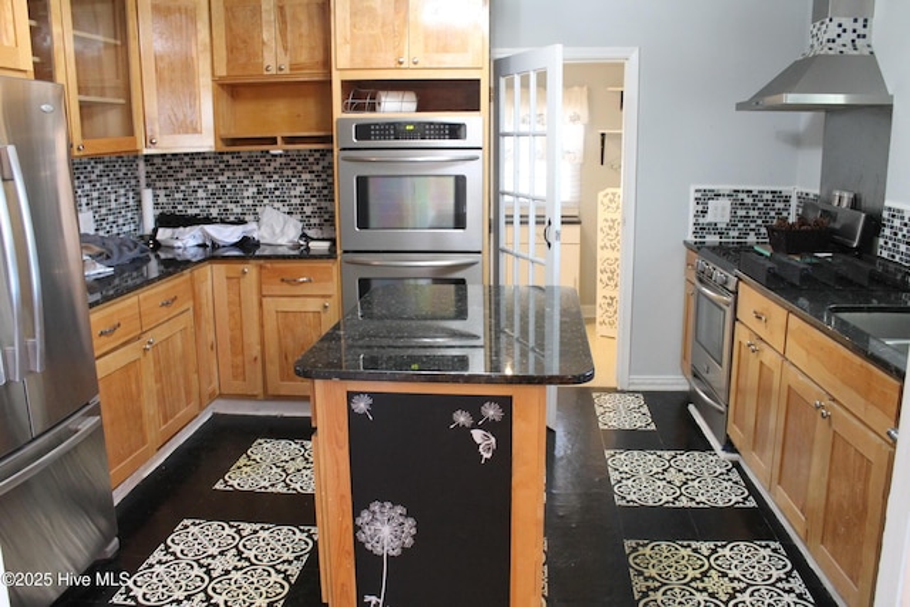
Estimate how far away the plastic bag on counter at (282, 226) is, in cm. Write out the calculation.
Endpoints: (258, 226), (302, 226)
Real size ≈ 24.5 cm
Size in pixels = 302 − 258 = 44 px
Focal length ≈ 770 px
Depth = focal length × real size ÷ size in pixels = 770 × 24.5 ÷ 44 = 428.8 cm
